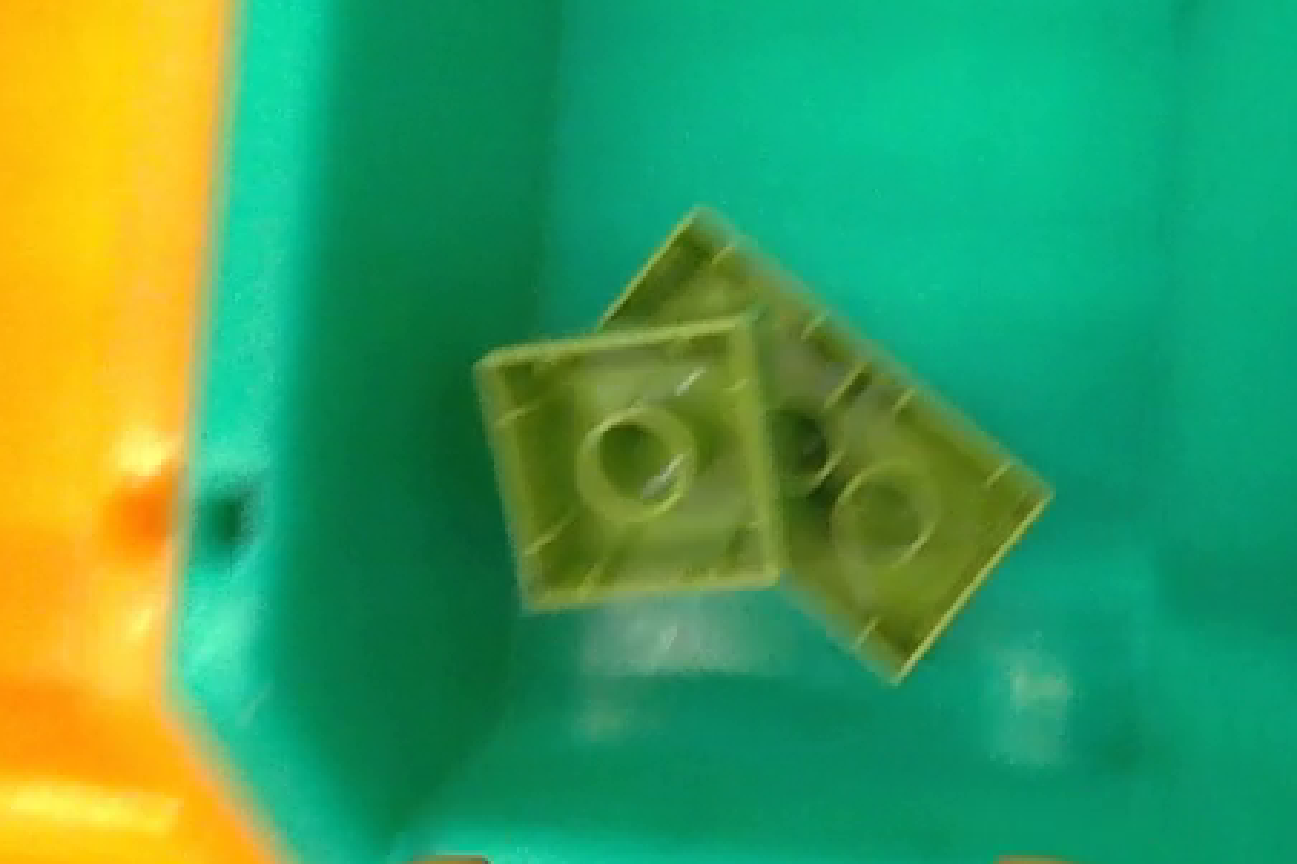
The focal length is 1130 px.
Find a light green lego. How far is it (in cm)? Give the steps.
Location: (629, 434)
Endpoints: (613, 333), (650, 592)
Size in pixels = sqrt((650 - 613)^2 + (592 - 333)^2) = 262 px
True size: about 3.4 cm
Depth = focal length * true size / size in pixels = 1130 * 3.4 / 262 = 14.7 cm
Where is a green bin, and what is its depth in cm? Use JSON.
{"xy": [1109, 90], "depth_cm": 17.5}
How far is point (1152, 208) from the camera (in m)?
0.17
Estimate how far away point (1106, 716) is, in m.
0.17
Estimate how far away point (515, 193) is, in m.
0.17
